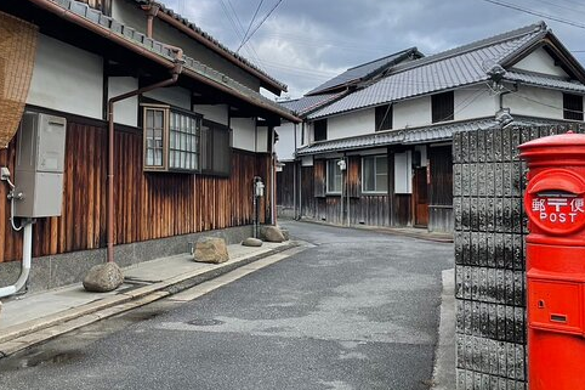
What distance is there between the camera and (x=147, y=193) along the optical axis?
884 centimetres

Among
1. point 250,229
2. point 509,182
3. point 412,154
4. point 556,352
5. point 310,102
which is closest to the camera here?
point 556,352

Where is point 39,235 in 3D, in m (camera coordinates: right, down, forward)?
(-3.02, 0.48, 6.52)

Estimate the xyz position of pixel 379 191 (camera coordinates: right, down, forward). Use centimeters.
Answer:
(301, -15, 1995)

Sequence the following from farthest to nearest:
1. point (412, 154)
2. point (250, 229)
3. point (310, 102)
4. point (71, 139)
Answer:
1. point (310, 102)
2. point (412, 154)
3. point (250, 229)
4. point (71, 139)

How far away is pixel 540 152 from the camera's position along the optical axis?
9.89 ft

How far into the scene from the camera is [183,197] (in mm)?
10044

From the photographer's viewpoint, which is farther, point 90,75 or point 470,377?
point 90,75

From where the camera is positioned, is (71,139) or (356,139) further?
(356,139)

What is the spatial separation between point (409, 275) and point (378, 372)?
15.8 ft

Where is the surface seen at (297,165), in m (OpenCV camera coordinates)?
(0.22, -1.29, 24.52)

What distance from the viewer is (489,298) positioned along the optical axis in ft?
11.8

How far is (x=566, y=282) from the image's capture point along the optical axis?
2883 mm

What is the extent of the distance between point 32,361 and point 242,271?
5024 mm

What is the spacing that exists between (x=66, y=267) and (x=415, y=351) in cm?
447

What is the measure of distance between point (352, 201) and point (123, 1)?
13.2 meters

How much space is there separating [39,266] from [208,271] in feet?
8.83

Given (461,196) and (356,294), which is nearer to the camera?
(461,196)

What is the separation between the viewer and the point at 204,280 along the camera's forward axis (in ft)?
27.1

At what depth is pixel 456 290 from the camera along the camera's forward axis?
3724mm

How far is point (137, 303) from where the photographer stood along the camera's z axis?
6504mm

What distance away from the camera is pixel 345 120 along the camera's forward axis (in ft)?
74.5

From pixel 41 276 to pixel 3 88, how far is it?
7.71 feet
